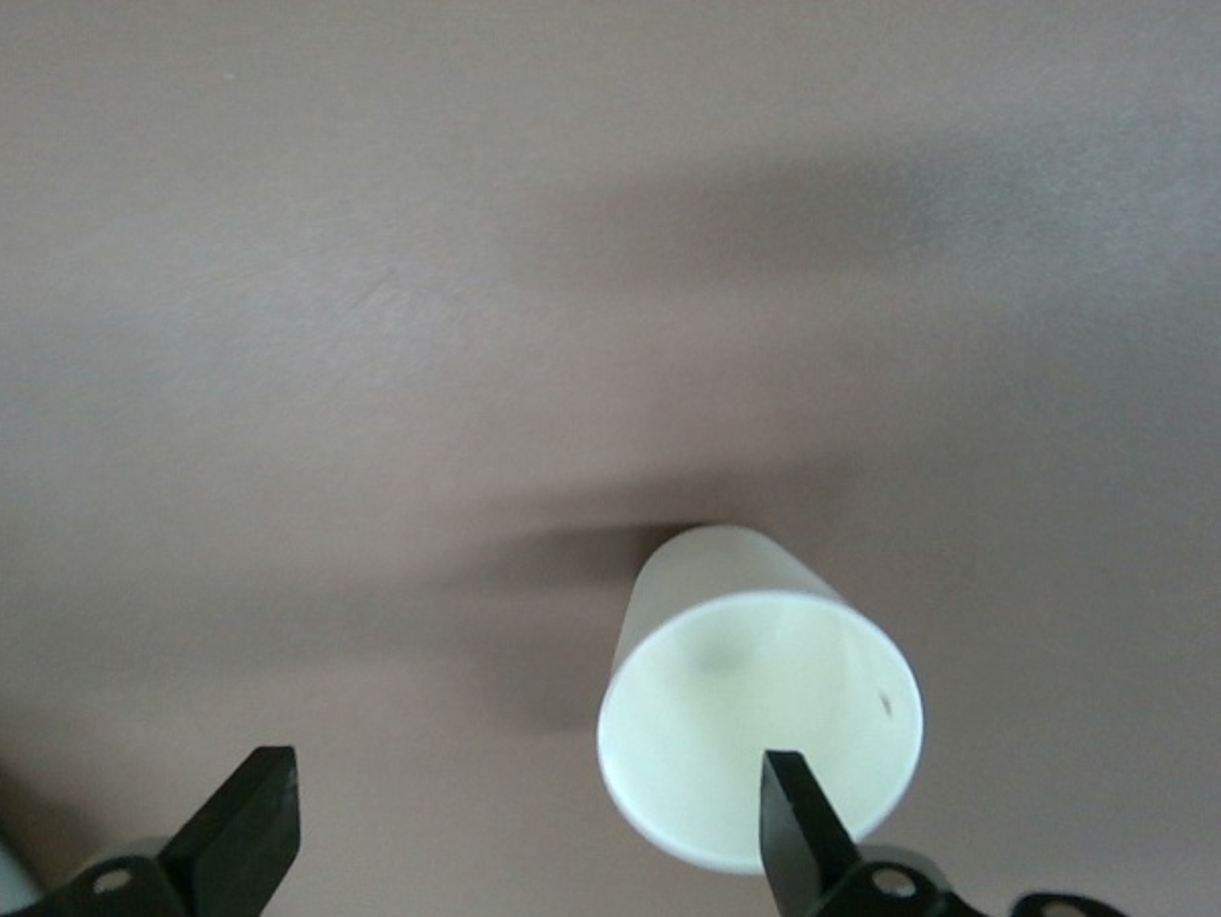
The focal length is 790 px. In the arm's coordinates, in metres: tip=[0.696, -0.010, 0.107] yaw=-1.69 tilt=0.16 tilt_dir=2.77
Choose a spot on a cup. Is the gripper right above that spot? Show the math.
Cup: pixel (714, 644)
Spot straight below the gripper: (559, 603)
Offset right in the image ≈ 0.053 m
Offset up in the image ≈ -0.015 m
Image right, in the arm's axes = (cos(yaw), sin(yaw)) = (cos(-1.69), sin(-1.69)) = (-0.119, -0.993)
Image up, in the arm's axes = (-sin(yaw), cos(yaw)) = (0.993, -0.119)
Move = offset right × image right + offset up × image up = 0.053 × (-0.119, -0.993) + (-0.015) × (0.993, -0.119) = (-0.021, -0.051) m
New position = tip + move = (0.696, -0.010) + (-0.021, -0.051) = (0.675, -0.061) m
Distance to move = √((-0.021)² + (-0.051)²) = 0.055 m
Lined up (within 0.02 m)? 0.055 ≥ 0.02, so no
